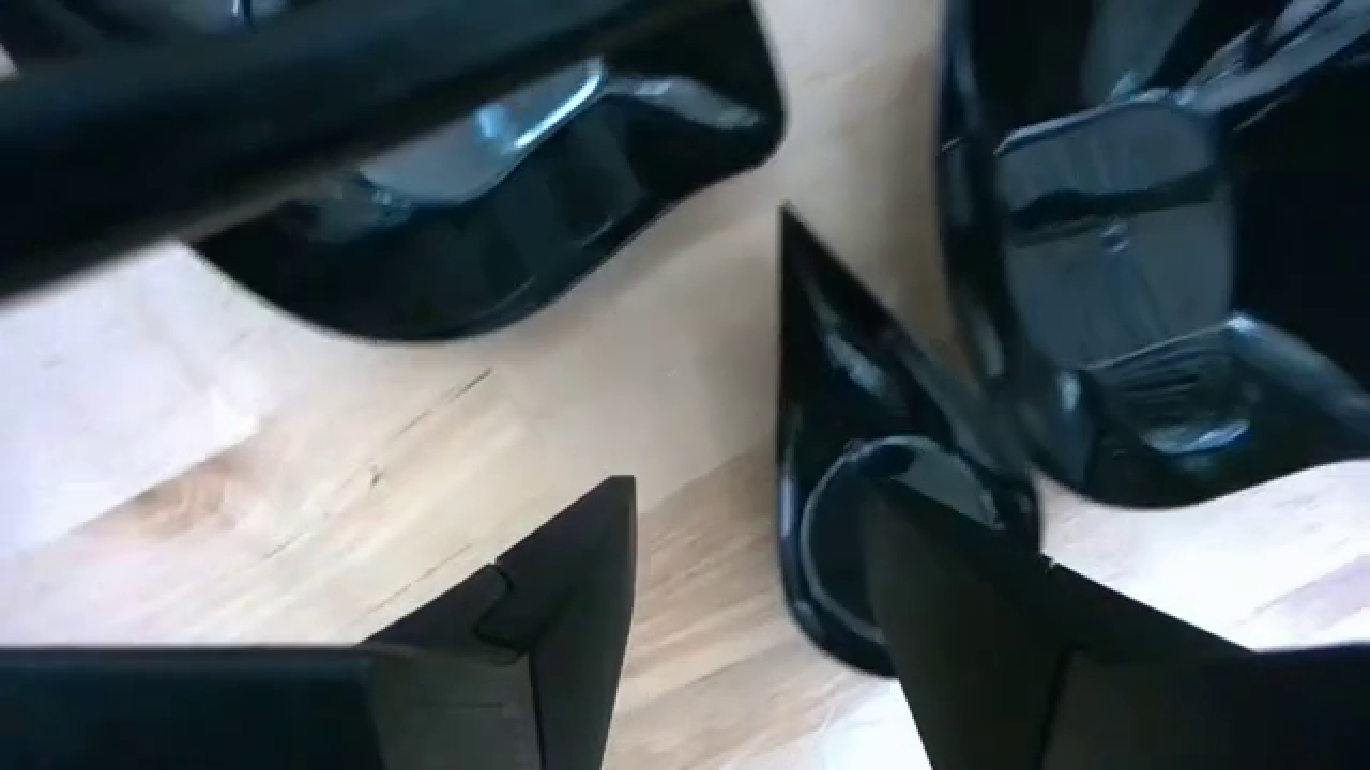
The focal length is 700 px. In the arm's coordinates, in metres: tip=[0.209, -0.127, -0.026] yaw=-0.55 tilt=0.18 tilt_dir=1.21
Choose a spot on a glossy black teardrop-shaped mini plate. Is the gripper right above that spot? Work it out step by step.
Glossy black teardrop-shaped mini plate: pixel (883, 418)
Spot straight below the gripper: (748, 473)
Gap right in the picture ≈ 0.023 m
Gap up in the picture ≈ 0.013 m
Picture right, in the arm's axes = (cos(yaw), sin(yaw)) = (cos(-0.55), sin(-0.55)) = (0.853, -0.523)
Picture up, in the arm's axes = (-sin(yaw), cos(yaw)) = (0.523, 0.853)
Move = gap right × picture right + gap up × picture up = 0.023 × (0.853, -0.523) + 0.013 × (0.523, 0.853) = (0.026, -0.001) m
Target = tip + move = (0.209, -0.127) + (0.026, -0.001) = (0.235, -0.128) m
Distance to move = √(0.026² + (-0.001)²) = 0.026 m
Lined up (within 0.02 m)? 0.026 ≥ 0.02, so no
